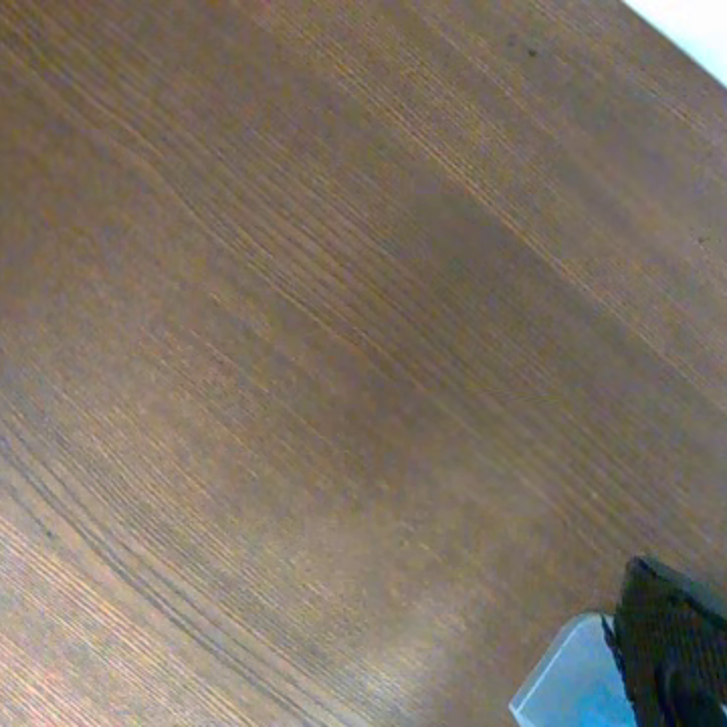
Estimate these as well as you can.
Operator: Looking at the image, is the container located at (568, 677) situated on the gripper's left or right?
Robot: right
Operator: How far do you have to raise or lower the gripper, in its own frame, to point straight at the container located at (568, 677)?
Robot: 217 mm down
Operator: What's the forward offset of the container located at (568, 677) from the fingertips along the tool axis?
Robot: about 158 mm
